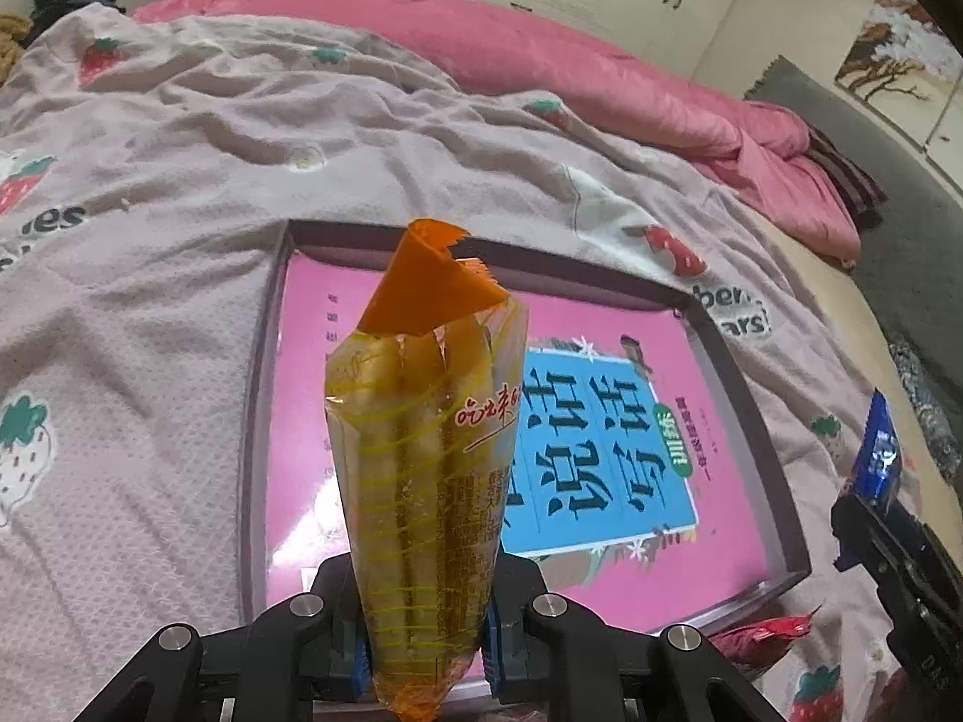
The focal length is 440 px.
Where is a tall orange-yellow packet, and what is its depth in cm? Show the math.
Position in the image: (425, 477)
Opposite edges: (334, 463), (508, 482)
Size in the image = √((508 - 334)² + (482 - 463)²) = 175 px
True size ≈ 2.6 cm
Depth = focal length × true size / size in the image = 440 × 2.6 / 175 = 6.5 cm
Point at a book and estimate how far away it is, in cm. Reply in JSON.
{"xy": [599, 462], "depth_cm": 21.5}
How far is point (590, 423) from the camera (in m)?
0.227
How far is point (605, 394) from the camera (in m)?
0.243
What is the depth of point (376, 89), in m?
0.349
